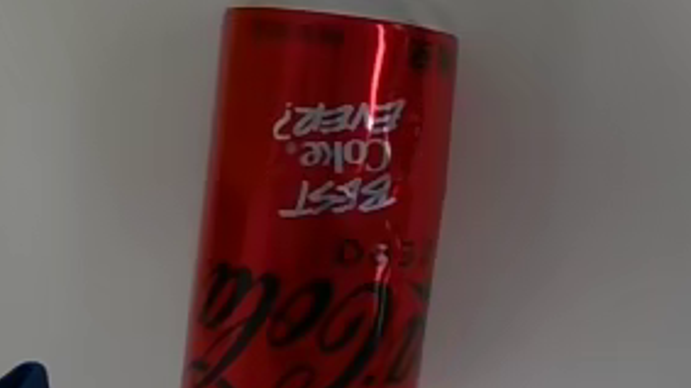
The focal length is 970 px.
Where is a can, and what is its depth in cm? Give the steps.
Pixel: (313, 262)
Opposite edges: (200, 234), (433, 261)
Size in the image = √((433 − 200)² + (261 − 234)²) = 235 px
True size ≈ 4.9 cm
Depth = focal length × true size / size in the image = 970 × 4.9 / 235 = 20.2 cm
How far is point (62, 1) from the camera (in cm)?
25.7
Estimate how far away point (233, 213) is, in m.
0.20
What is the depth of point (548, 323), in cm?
23.2
